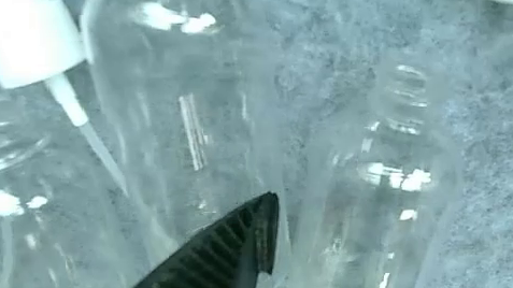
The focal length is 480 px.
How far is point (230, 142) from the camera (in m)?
0.152
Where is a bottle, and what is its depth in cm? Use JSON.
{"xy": [384, 169], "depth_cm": 15.5}
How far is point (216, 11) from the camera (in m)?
0.134
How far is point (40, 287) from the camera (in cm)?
18.1
